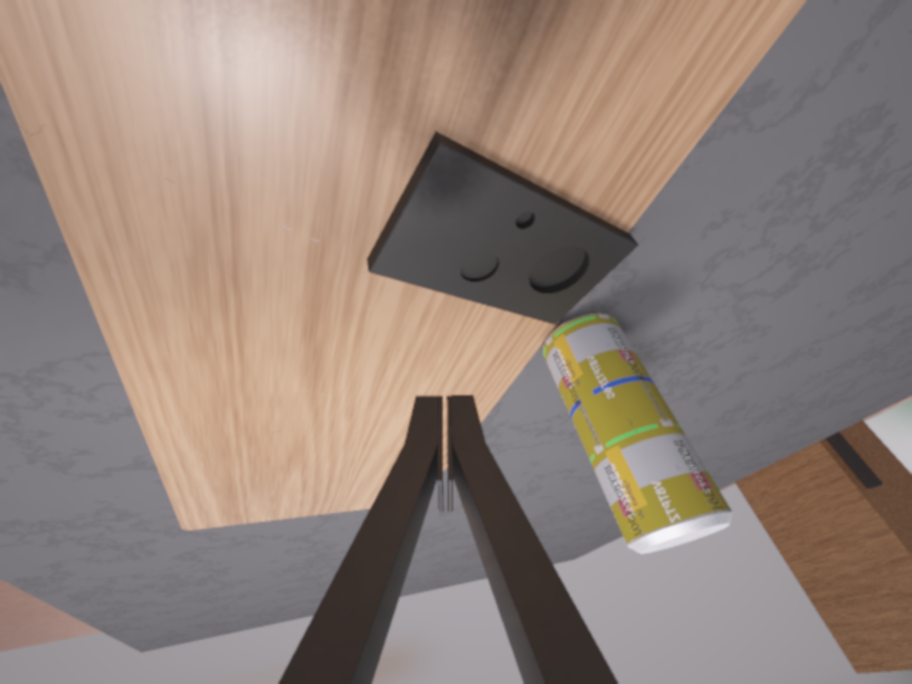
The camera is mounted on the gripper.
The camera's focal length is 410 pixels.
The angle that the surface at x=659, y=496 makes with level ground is 90 degrees.
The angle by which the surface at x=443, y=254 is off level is 0 degrees.
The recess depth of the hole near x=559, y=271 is 6 mm.
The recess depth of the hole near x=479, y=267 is 3 mm.
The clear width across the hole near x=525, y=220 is 9 mm.
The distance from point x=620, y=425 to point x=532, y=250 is 105 mm.
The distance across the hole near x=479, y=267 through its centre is 20 mm.
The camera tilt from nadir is 54 degrees.
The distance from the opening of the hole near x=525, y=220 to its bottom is 5 mm.
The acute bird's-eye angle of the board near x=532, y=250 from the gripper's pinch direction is 31 degrees.
